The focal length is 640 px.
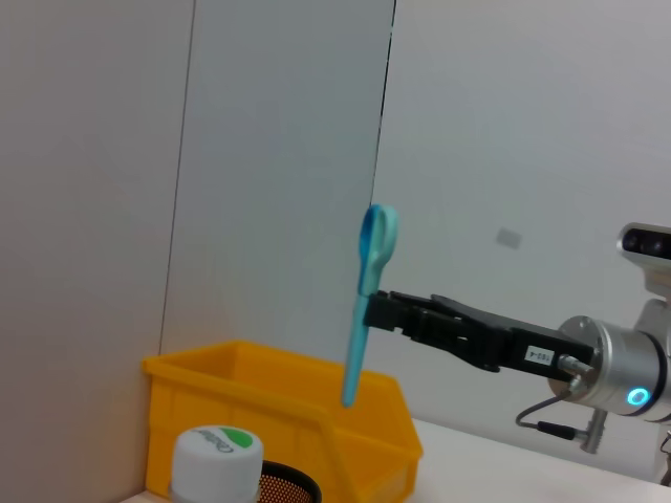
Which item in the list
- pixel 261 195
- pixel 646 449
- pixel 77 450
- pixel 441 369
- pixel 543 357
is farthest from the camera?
pixel 441 369

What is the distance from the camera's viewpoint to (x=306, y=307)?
0.790 metres

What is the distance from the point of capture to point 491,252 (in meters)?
0.841

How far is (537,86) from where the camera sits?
81.3 centimetres

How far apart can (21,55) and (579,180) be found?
25.03 inches

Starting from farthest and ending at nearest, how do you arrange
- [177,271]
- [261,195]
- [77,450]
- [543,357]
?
[261,195] → [177,271] → [77,450] → [543,357]

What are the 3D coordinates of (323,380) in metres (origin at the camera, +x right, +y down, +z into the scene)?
(-0.005, 0.122, 0.613)

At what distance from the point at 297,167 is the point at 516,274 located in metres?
0.322

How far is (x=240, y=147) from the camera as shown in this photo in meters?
0.630

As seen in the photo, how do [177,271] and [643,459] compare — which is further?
[643,459]

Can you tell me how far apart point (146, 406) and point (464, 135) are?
534mm

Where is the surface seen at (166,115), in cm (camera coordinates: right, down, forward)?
(-13.6, -11.6, 53.6)

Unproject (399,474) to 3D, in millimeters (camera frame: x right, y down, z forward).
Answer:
(60, 184, 536)

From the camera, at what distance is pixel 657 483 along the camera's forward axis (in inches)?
30.55

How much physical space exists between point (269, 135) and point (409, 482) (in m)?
0.367

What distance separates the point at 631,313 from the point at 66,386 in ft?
2.080

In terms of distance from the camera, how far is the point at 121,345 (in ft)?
1.724

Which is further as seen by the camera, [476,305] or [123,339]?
[476,305]

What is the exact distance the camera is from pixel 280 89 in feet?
2.225

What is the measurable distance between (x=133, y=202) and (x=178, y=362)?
15.4 cm

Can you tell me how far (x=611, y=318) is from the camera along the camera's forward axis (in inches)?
30.93

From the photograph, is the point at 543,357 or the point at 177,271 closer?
the point at 543,357

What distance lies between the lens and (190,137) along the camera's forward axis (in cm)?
56.5
